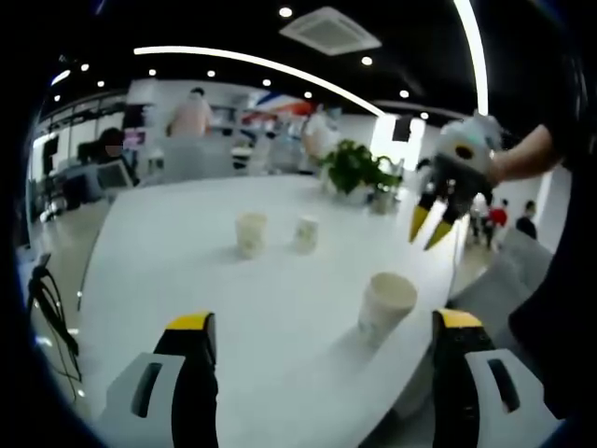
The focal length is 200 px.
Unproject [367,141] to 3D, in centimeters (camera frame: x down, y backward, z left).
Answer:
(-267.4, -548.7, -148.5)

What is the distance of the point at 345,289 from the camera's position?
389mm

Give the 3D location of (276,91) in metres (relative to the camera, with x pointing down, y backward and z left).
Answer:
(-3.936, -4.553, 1.207)

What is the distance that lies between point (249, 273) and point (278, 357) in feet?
0.628

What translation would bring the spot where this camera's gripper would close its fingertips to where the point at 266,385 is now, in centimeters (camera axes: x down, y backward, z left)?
(14.2, -5.9, 6.3)

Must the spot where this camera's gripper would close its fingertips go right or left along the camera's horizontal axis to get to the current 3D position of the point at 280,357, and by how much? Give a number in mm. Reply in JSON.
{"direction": "left", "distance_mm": 50}

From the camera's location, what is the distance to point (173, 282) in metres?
0.293

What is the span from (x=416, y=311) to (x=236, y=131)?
211.99 inches

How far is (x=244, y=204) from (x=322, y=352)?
2.007ft

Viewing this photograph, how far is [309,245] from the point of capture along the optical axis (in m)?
0.499

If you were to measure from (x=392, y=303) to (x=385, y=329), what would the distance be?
0.046 meters

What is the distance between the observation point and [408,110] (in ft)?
14.390

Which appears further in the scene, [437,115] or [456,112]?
[437,115]

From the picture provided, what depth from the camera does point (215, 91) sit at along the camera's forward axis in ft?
11.606

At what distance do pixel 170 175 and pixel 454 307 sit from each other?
1.314 metres

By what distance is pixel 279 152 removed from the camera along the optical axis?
2559 millimetres

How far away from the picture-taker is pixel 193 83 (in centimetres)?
307.0

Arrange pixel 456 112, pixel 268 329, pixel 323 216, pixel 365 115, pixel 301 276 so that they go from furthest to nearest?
pixel 365 115, pixel 456 112, pixel 323 216, pixel 301 276, pixel 268 329

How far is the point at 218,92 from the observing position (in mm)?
3634

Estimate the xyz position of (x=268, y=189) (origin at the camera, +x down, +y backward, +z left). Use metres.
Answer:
(-0.199, -0.963, 0.255)

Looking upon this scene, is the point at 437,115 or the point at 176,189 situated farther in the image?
the point at 437,115

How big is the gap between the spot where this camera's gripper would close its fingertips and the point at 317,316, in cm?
21.0

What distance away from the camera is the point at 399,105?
398.8 centimetres

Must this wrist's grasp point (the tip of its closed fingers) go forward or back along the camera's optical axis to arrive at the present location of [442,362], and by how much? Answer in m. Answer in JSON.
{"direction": "back", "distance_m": 0.065}

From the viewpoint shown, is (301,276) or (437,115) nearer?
(301,276)

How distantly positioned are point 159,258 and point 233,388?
335mm

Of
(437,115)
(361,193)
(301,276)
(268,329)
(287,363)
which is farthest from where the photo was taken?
(437,115)
